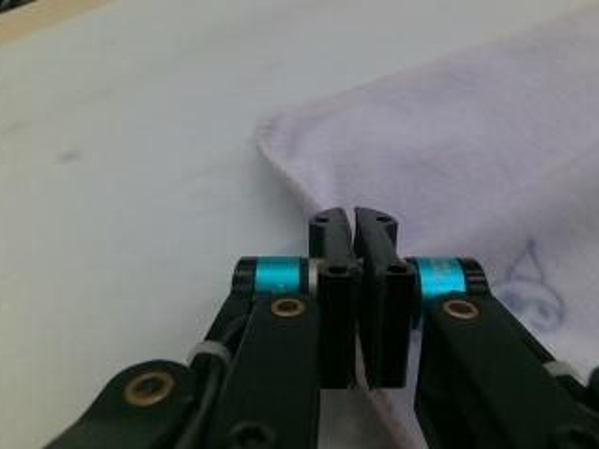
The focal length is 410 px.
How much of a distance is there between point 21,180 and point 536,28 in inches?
7.91

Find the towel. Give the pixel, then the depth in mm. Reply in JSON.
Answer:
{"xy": [510, 159], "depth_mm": 114}

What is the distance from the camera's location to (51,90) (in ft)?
0.58

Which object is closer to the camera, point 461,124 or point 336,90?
point 461,124

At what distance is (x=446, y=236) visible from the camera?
10.0cm

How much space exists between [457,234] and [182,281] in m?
0.08

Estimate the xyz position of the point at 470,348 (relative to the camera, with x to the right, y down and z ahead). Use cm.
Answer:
(2.6, 1.9, 6.1)

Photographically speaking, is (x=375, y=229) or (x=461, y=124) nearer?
(x=375, y=229)

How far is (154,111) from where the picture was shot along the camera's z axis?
160mm

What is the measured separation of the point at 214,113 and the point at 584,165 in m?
0.12

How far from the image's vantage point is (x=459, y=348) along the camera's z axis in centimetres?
6.1

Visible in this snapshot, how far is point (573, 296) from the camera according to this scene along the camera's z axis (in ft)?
0.30

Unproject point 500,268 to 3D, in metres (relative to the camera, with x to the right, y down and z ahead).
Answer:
(0.048, 0.011, 0.096)

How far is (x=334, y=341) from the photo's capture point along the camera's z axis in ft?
0.26

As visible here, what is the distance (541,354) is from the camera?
6.3 cm

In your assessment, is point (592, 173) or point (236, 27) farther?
point (236, 27)

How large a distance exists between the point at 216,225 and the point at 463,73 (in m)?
0.10

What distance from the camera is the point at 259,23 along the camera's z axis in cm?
17.8
